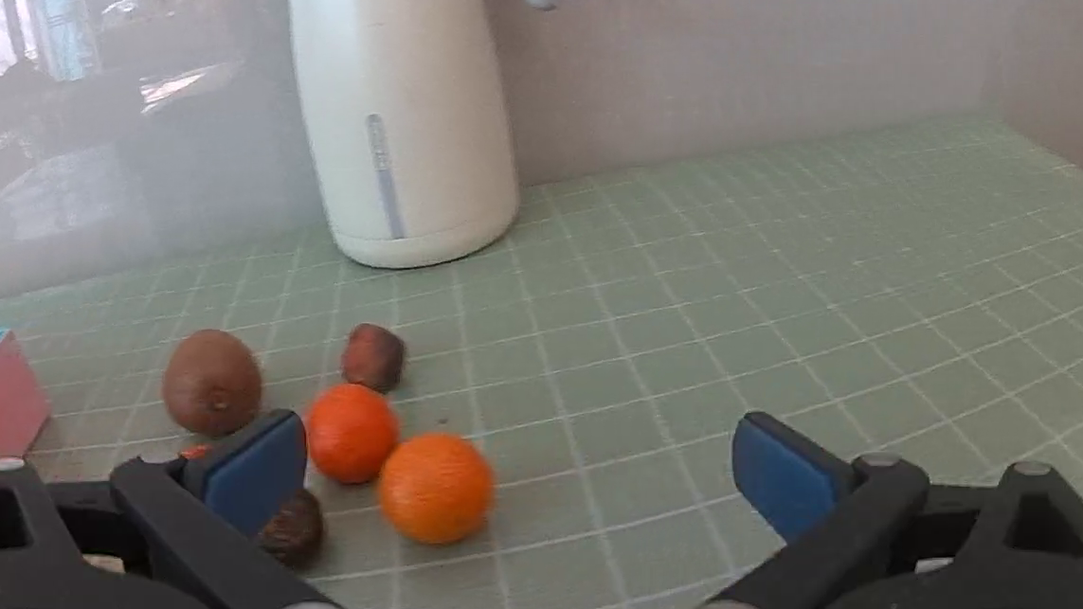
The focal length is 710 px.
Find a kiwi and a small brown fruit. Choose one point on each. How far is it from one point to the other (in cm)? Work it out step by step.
Kiwi: at (214, 385), depth ≈ 28.1 cm
Small brown fruit: at (372, 355), depth ≈ 30.7 cm
Difference across the image ≈ 6.7 cm
Depth difference = 30.7 − 28.1 = 2.6 cm
Total distance = √(difference across the image² + depth difference²) = √(6.7² + 2.6²) = 7.2 cm
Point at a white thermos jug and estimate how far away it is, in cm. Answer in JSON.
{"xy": [398, 81], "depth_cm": 38.3}
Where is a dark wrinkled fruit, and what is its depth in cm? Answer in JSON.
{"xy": [293, 535], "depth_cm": 21.8}
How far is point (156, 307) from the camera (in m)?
0.43
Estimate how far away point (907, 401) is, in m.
0.26
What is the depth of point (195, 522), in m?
0.07
